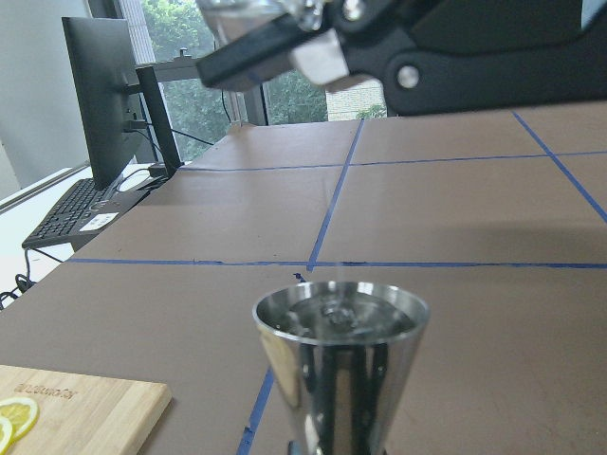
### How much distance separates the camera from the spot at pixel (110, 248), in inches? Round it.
28

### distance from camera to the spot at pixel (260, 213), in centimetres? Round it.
77

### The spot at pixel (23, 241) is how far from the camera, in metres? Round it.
1.01

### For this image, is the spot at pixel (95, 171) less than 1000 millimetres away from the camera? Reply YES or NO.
YES.

